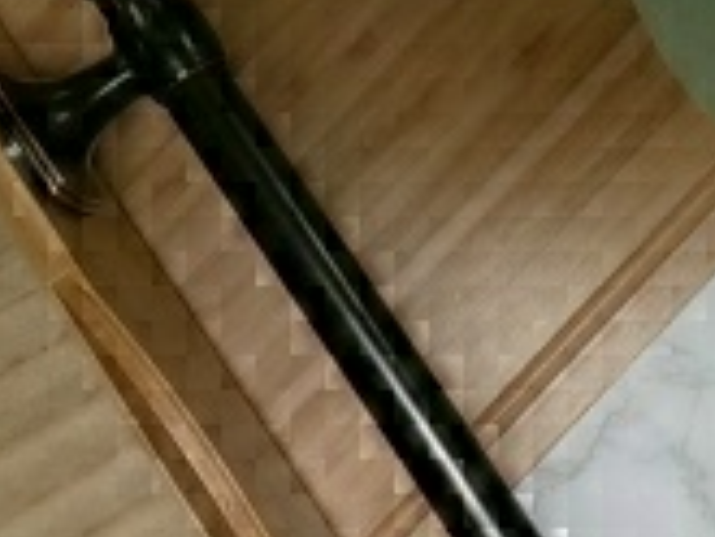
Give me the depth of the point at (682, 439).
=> The point at (682, 439) has a depth from the camera of 46.8cm.
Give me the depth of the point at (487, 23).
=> The point at (487, 23) has a depth from the camera of 45.5cm.
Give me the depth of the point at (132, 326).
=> The point at (132, 326) has a depth from the camera of 37.9cm.
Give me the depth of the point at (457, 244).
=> The point at (457, 244) has a depth from the camera of 45.7cm.
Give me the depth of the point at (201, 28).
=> The point at (201, 28) has a depth from the camera of 39.1cm.
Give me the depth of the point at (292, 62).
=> The point at (292, 62) has a depth from the camera of 46.0cm.
